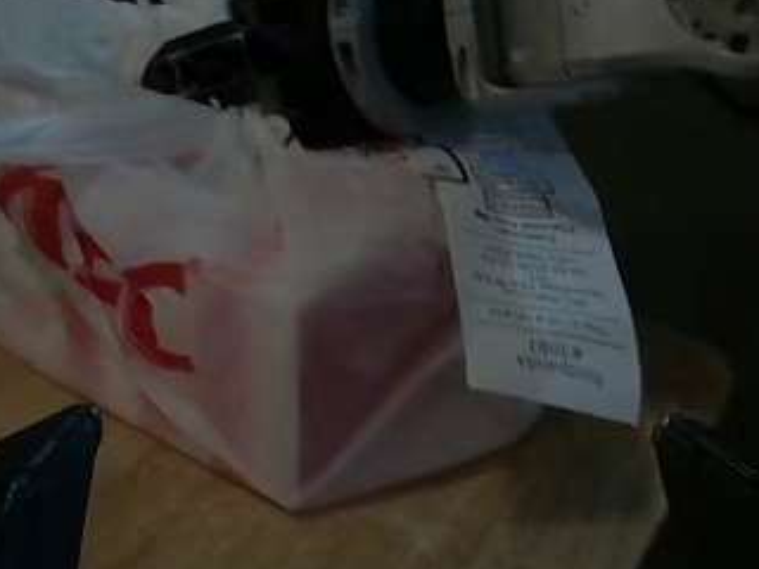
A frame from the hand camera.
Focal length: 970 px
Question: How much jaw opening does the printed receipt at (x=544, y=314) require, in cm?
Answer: approx. 4.4 centimetres

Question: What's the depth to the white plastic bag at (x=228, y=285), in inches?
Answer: approx. 10.5 inches

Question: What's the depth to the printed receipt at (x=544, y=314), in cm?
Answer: approx. 25.3 centimetres

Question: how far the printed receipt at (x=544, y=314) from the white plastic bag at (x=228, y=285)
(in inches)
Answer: approx. 3.4 inches

